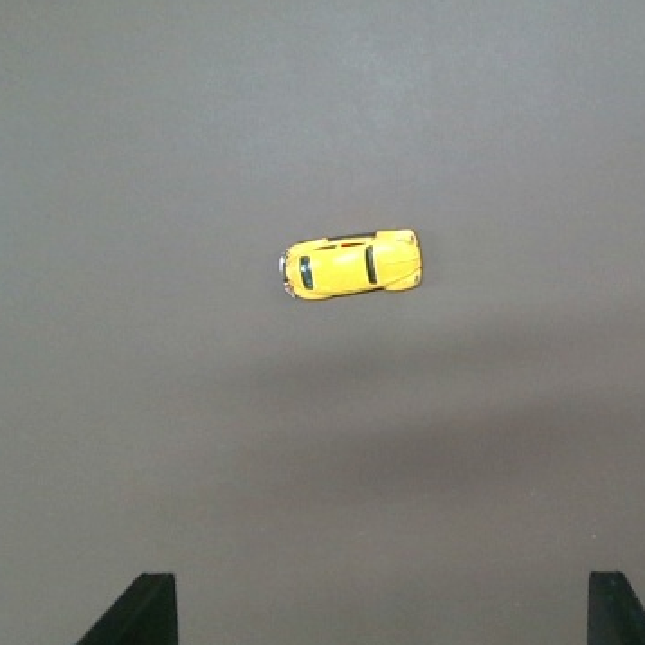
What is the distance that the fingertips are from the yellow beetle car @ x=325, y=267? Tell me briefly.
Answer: The separation between the fingertips and the yellow beetle car @ x=325, y=267 measures 387mm.
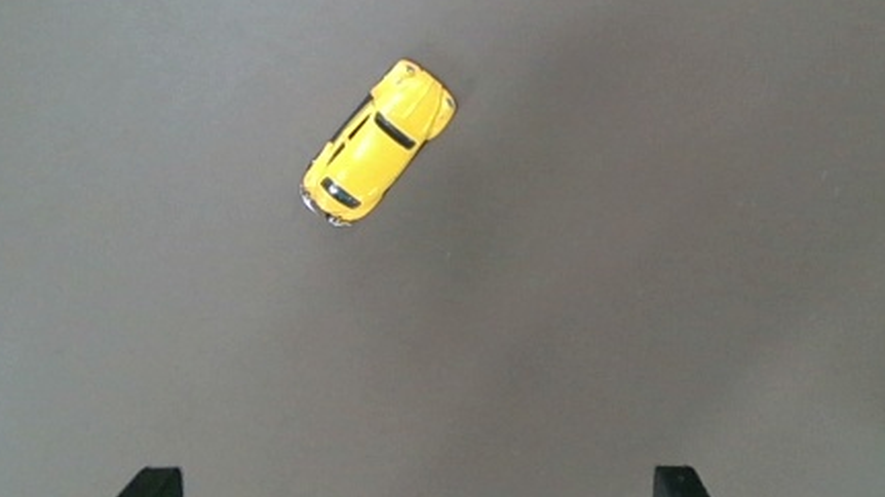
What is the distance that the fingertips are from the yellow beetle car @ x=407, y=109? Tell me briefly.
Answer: The separation between the fingertips and the yellow beetle car @ x=407, y=109 measures 331mm.
